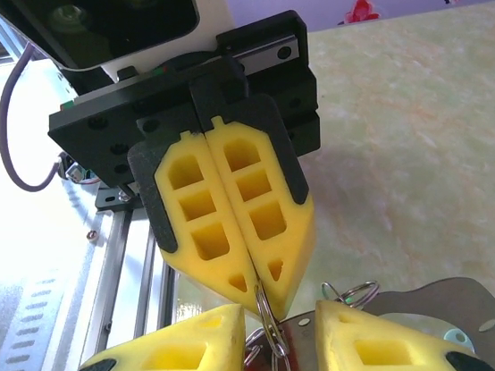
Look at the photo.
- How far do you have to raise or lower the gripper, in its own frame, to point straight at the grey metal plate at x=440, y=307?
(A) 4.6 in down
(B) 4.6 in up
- (A)
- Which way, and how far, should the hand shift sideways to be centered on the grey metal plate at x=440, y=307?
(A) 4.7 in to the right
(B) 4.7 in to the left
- (A)
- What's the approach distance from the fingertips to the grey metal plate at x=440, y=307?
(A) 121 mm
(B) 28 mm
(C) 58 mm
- (A)
